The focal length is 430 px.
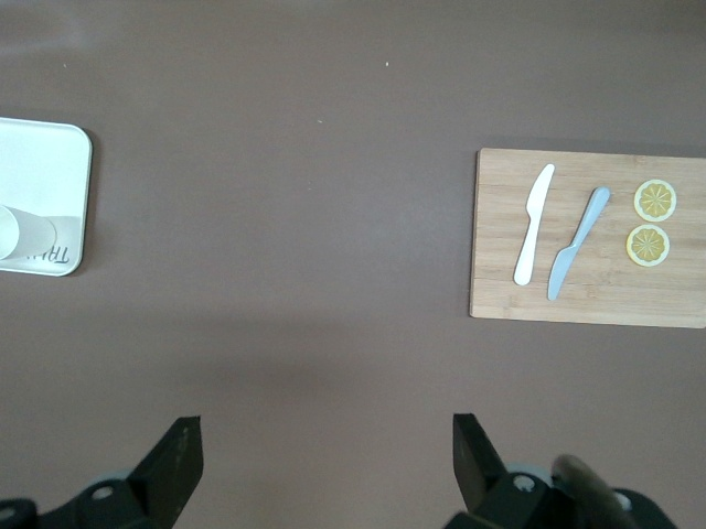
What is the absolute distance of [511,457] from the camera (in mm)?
612

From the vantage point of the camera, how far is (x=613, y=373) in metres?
0.608

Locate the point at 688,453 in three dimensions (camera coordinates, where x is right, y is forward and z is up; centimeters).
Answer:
(47.8, 60.7, -26.9)

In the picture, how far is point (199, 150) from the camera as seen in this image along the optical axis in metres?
0.617

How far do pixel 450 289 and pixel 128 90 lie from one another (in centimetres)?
55.0

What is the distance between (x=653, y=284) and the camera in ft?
1.949

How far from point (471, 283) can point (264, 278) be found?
0.296 m

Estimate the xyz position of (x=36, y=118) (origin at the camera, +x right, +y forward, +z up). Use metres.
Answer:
(-0.467, 0.620, 0.217)

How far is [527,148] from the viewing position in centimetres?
60.8

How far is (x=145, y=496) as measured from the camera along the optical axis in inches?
4.40

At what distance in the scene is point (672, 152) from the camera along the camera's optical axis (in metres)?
0.603

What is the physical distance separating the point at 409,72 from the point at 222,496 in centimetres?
67.4

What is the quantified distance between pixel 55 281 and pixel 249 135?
0.358m

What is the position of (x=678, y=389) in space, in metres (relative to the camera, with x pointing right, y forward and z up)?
(0.464, 0.607, -0.177)

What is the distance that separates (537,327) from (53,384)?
0.713 metres

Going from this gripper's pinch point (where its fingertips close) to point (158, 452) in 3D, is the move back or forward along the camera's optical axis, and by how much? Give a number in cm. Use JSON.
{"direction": "back", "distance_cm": 4.1}

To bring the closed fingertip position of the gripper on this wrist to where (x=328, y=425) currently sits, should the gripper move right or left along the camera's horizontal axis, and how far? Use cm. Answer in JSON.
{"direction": "left", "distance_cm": 2.9}

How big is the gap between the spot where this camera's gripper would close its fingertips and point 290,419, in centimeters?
48.9

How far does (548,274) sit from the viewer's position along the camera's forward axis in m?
0.593

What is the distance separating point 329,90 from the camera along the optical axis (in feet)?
2.009

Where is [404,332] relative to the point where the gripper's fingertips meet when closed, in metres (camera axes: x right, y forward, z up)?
(0.081, 0.450, -0.035)

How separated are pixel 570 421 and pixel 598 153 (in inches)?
15.09
